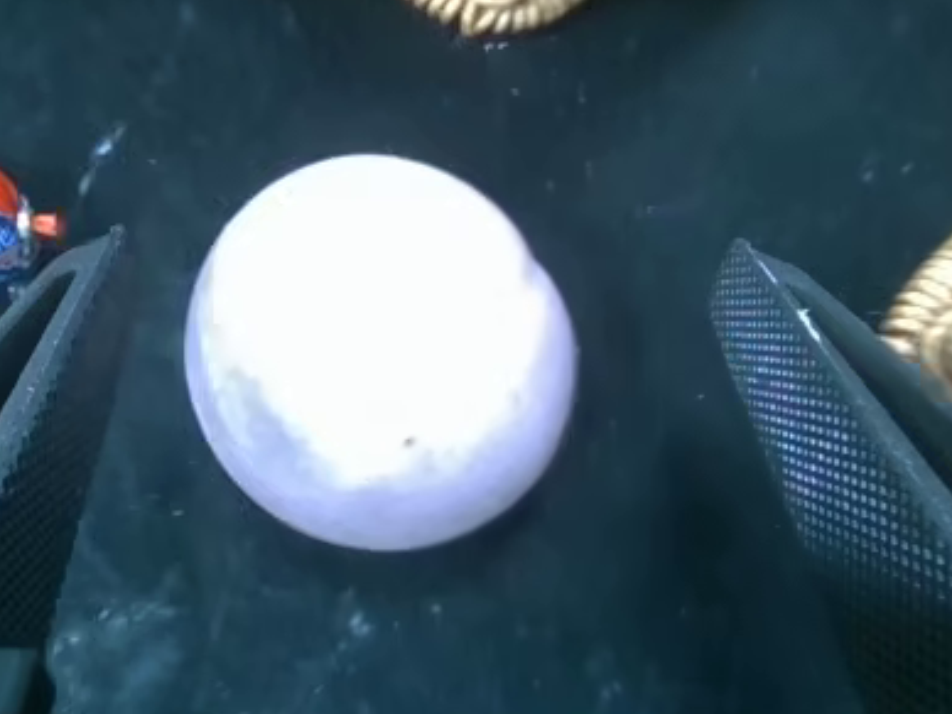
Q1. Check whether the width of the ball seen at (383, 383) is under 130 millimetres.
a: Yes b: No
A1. a

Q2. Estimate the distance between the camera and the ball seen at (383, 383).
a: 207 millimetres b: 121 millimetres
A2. b

